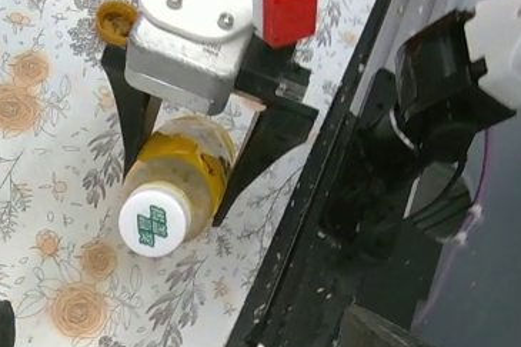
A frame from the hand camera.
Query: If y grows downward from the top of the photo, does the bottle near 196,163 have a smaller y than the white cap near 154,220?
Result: Yes
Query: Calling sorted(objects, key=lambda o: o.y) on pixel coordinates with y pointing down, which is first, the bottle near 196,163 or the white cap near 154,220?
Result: The bottle
